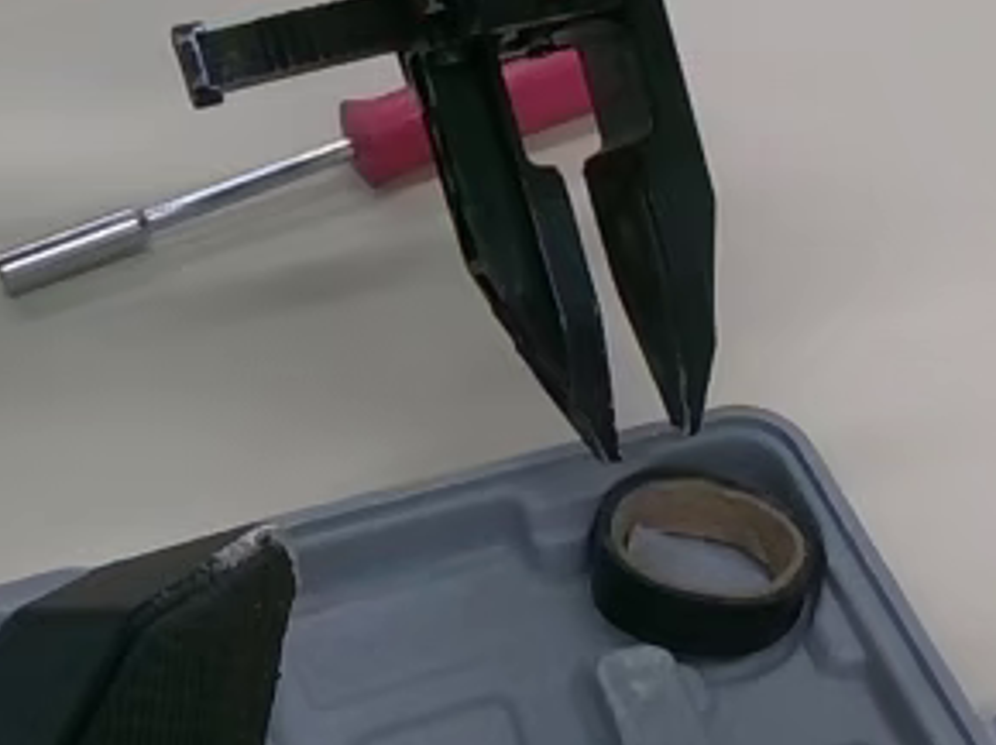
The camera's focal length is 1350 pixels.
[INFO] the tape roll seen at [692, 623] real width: 4.1 centimetres
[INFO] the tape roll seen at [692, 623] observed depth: 24.2 centimetres
